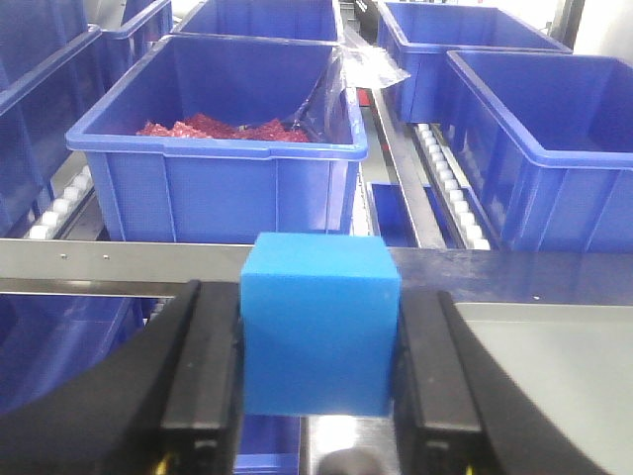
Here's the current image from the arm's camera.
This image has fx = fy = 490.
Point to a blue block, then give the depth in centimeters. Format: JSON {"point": [318, 317], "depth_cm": 11}
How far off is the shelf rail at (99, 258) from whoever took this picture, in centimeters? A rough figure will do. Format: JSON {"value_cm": 65}
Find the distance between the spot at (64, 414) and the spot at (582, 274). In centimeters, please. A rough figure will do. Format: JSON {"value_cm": 64}
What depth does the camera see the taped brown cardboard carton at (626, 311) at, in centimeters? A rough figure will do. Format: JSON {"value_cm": null}
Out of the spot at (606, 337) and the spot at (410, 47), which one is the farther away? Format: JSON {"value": "spot at (410, 47)"}
